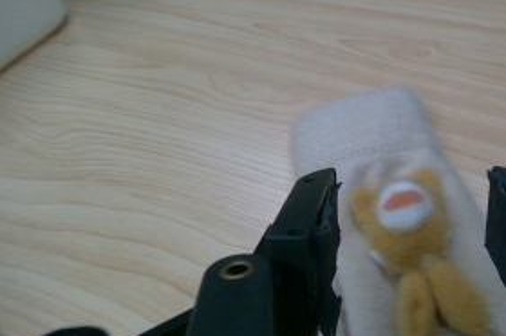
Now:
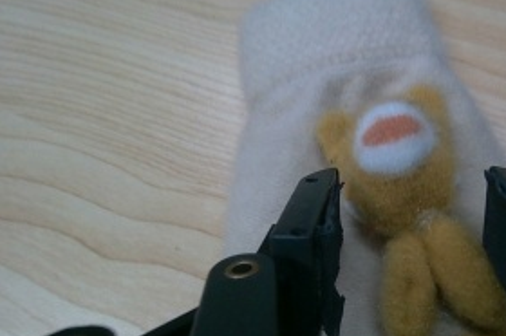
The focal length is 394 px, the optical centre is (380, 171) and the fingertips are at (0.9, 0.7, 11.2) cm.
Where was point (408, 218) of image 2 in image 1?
[415, 260]
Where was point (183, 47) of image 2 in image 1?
[246, 142]
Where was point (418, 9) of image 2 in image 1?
[419, 115]
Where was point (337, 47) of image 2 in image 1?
[362, 143]
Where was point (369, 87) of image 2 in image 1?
[386, 171]
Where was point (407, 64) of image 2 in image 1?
[412, 154]
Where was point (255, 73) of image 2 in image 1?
[304, 162]
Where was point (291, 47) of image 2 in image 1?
[330, 144]
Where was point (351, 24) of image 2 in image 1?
[372, 127]
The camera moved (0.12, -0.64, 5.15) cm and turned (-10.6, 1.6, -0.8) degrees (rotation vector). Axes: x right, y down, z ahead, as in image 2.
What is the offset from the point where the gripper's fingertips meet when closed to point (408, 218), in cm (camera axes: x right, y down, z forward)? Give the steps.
Same point in image 1: (415, 260)
Lens distortion: small
With the camera's turn undone = (415, 260) rotated by (10.6, -1.6, 0.8) degrees = (402, 186)
Shift in y = 186 - 218 = -32 px
Pixels from centre = 186 - 171 = 15 px
Depth = (focal length * move down - pixels from centre * move ahead) / shift = (394 * (-0.64) - 15 * 5.15) / (-32) = (-252.16 - 77.25) / (-32) = -329.41 / (-32) = 10.3 cm
Right of the camera = (x - centre x) * depth / focal length = (408 - 380) * 10.3 / 394 = 0.7 cm
Down from the camera = (y - centre y) * depth / focal length = (218 - 171) * 10.3 / 394 = 1.2 cm
From the fingertips = (right, down, depth) - fingertips = (0.7, 1.2, 10.3) - (0.9, 0.7, 11.2) = (-0.2, 0.5, -0.9) cm
Between the fingers? yes
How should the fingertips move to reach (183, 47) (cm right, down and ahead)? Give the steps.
Same point in image 1: (246, 142)
Lens distortion: small
With the camera's turn undone = (246, 142) rotated by (10.6, -1.6, 0.8) degrees = (230, 64)
Shift in x = 230 - 183 = 47 px
Pixels from centre = 230 - 380 = -150 px
Depth = (focal length * move right - pixels from centre * move ahead) / shift = (394 * 0.12 - (-150) * 5.15) / 47 = (47.28 - (-772.5)) / 47 = 819.78 / 47 = 17.4 cm
Right of the camera = (x - centre x) * depth / focal length = (183 - 380) * 17.4 / 394 = -8.7 cm
Down from the camera = (y - centre y) * depth / focal length = (47 - 171) * 17.4 / 394 = -5.5 cm
From the fingertips = (right, down, depth) - fingertips = (-8.7, -5.5, 17.4) - (0.9, 0.7, 11.2) = (-9.6, -6.2, 6.2) cm
Between the fingers? no
